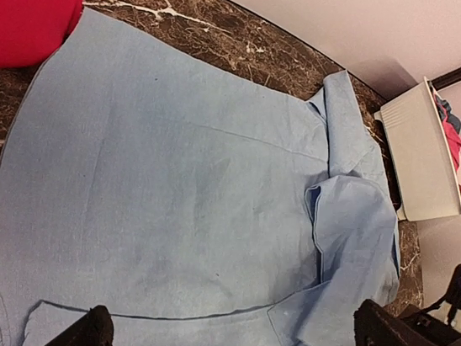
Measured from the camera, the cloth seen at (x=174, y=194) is twenty-seven centimetres away.
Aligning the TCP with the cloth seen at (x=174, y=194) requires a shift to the left.
